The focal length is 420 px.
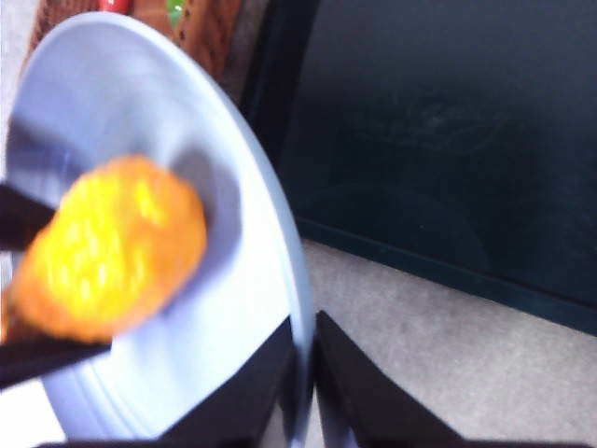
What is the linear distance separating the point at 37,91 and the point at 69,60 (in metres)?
0.025

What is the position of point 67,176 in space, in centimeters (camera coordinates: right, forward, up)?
(-10.8, 19.1, 2.1)

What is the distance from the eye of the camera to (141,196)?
0.427ft

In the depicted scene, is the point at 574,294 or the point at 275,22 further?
the point at 275,22

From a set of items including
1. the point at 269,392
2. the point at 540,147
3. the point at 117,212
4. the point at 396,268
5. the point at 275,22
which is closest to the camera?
the point at 269,392

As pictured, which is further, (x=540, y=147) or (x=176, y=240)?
(x=540, y=147)

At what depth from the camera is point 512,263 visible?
0.628 ft

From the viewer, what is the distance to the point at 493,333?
19.5cm

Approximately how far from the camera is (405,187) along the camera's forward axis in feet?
0.730

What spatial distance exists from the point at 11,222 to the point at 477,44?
22.2cm

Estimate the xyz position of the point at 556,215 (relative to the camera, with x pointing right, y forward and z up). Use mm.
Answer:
(110, 185, 3)

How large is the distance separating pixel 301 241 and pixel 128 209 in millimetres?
140

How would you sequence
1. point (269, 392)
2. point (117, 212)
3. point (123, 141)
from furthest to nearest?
point (123, 141), point (117, 212), point (269, 392)

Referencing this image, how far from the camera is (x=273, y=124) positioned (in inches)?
10.80

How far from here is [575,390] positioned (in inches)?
6.93

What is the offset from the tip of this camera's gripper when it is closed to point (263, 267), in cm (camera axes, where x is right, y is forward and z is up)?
(-1.4, 0.7, 1.6)

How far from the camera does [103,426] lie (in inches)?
7.13

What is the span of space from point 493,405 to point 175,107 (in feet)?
0.605

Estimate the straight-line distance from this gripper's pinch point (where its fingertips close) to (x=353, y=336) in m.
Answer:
0.116

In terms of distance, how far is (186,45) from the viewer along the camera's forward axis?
0.800ft

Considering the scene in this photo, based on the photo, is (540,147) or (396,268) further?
(396,268)

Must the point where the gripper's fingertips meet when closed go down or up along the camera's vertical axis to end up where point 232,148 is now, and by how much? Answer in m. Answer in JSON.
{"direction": "up", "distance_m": 0.053}

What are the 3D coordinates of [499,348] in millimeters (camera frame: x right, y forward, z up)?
(88, 193, -58)

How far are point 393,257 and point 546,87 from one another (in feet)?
0.348

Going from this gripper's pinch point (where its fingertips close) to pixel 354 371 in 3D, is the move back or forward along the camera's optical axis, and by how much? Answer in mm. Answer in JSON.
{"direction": "back", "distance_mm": 39}

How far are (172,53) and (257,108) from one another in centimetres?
18.1

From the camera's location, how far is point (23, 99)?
0.170 m
